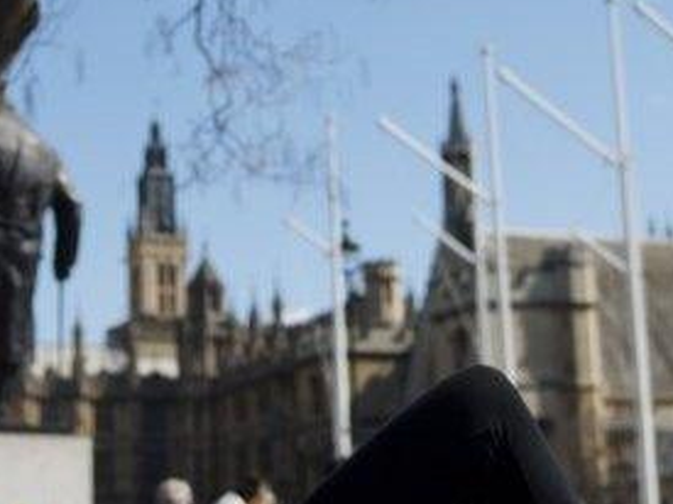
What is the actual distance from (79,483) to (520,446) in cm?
829

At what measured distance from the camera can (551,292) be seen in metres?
66.1

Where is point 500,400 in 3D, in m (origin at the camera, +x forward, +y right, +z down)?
(3.69, 0.36, 0.32)

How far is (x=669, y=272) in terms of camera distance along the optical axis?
2804 inches

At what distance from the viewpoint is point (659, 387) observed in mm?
67675

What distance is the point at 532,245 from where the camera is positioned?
6865cm

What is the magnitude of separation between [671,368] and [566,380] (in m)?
5.61

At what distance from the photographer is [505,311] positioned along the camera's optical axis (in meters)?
31.7

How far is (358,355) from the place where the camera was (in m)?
80.2

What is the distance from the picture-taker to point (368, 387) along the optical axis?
80150 mm

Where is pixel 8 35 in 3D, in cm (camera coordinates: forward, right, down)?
(909, -182, -120)

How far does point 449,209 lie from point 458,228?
1540 millimetres

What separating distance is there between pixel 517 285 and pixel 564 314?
2129 mm

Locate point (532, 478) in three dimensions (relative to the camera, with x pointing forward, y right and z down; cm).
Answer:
(360, 42, 48)

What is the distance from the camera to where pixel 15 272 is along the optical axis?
1171cm

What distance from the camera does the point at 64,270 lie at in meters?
12.4
